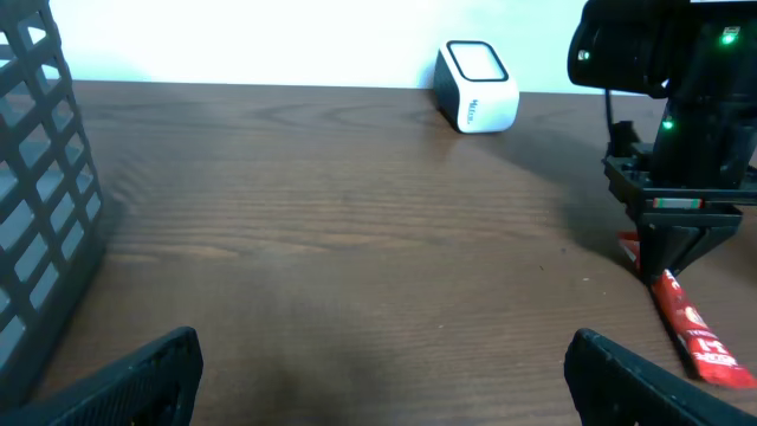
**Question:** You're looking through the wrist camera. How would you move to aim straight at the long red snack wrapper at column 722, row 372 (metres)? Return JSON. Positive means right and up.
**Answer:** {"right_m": 0.231, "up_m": -0.138}

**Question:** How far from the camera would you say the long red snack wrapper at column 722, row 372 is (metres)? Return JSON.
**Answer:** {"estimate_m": 0.258}

